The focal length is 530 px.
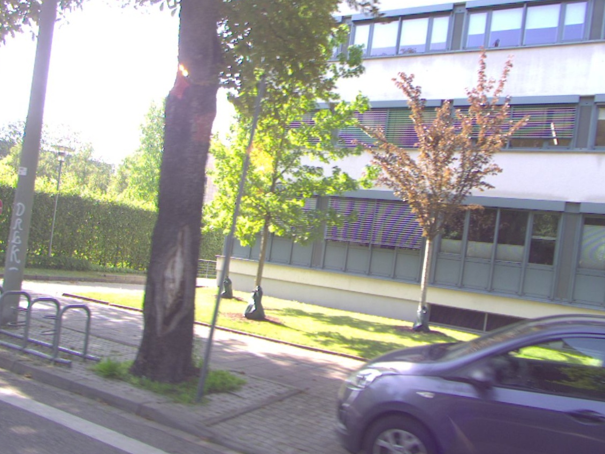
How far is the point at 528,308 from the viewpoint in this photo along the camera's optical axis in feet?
50.3

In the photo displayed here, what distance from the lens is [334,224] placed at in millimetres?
12309

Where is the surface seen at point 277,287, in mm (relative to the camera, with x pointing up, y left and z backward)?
(-2189, 906, -19627)

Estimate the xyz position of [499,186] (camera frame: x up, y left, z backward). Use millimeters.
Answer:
(1172, -6035, -16192)

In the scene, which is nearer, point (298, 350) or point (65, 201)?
point (298, 350)

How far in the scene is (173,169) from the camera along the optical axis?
6.01m

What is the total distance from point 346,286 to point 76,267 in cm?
1070

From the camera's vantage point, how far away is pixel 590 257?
14.9 metres

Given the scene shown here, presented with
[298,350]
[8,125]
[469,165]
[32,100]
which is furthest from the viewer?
[8,125]

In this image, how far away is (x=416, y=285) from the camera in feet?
55.6

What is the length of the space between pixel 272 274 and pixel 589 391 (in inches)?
641

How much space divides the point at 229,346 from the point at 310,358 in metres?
1.43

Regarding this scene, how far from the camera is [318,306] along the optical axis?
61.3ft

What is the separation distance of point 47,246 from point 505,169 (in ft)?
54.7

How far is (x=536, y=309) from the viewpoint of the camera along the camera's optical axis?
15247mm

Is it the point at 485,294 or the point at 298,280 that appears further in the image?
the point at 298,280

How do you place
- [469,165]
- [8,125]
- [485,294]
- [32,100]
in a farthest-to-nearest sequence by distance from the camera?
[8,125] > [485,294] > [469,165] > [32,100]

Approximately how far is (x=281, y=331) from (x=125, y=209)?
14.2 metres

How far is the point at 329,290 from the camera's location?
18.6 metres

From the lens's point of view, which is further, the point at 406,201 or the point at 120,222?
the point at 120,222

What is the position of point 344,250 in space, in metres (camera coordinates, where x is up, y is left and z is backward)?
(-0.80, -1.49, -18.60)

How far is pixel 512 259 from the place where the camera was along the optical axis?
15.9 m

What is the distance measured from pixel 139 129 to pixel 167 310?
1157 inches
